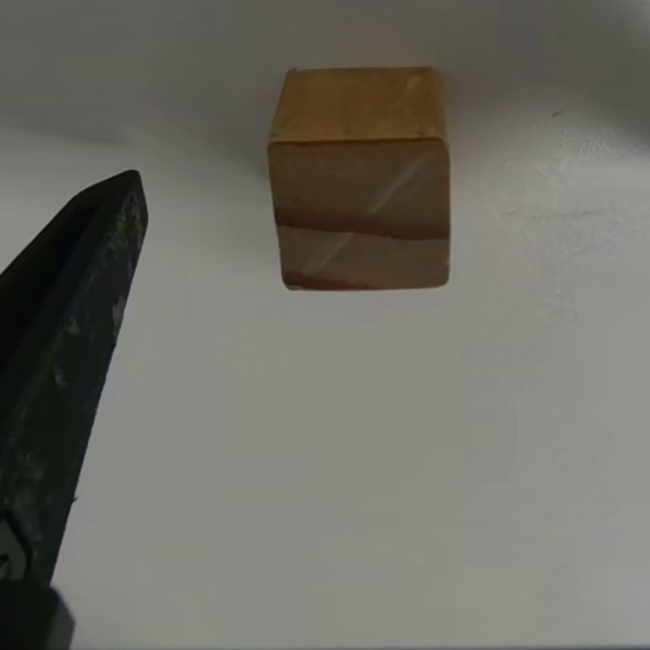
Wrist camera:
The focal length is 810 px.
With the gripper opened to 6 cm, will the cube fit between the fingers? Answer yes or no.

yes

